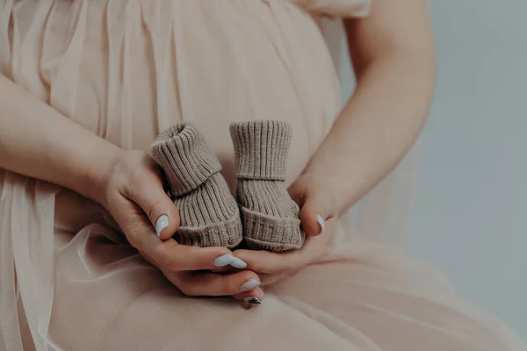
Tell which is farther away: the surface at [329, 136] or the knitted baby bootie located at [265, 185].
The surface at [329, 136] lies farther out.

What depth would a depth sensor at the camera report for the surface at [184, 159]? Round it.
Around 0.70 meters.

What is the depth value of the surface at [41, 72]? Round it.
Maybe 0.79 meters.

